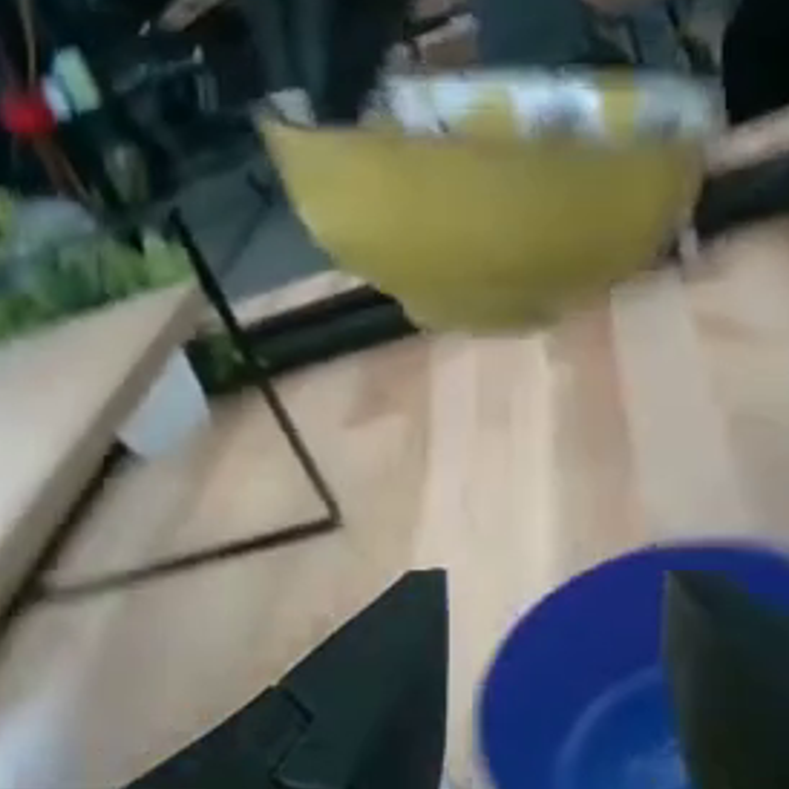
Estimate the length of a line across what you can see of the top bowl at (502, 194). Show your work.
Real size ≈ 9.2 cm
Edge pixels: (292, 201), (692, 201)
Size in pixels = 692 − 292 = 400 px
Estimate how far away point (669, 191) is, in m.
0.206
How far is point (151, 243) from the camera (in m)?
0.609
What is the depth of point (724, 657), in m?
0.087
